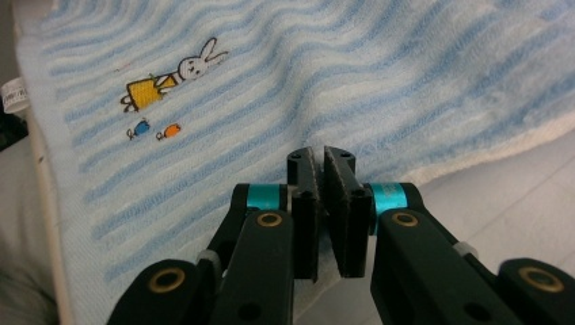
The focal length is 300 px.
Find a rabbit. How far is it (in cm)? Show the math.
Location: (148, 90)
Edge pixels: (123, 103), (213, 53)
Span in pixels = √((213 - 123)² + (103 - 53)²) = 103 px
Real span ≈ 7.2 cm
Distance = focal length × real span / span in pixels = 300 × 7.2 / 103 = 21.0 cm
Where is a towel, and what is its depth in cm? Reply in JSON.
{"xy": [185, 88], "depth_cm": 20.1}
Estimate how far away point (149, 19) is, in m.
0.227
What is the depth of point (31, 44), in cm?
22.9
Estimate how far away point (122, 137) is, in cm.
19.2
